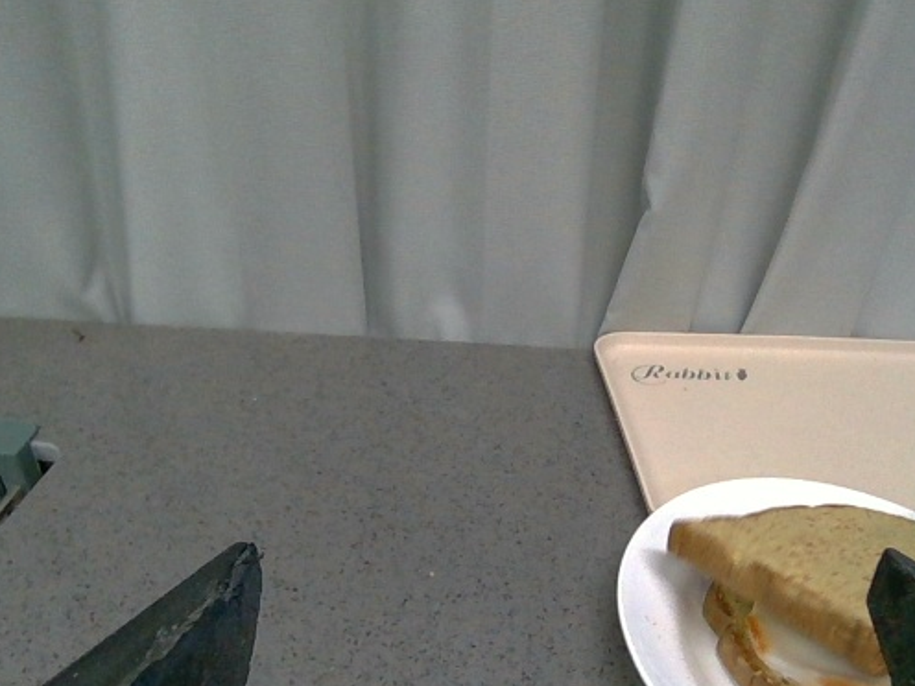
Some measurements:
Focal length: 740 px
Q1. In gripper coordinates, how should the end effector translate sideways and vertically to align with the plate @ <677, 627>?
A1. Move the gripper 0.083 metres to the right and 0.200 metres down.

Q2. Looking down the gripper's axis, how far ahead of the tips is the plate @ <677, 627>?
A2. Roughly 0.191 metres.

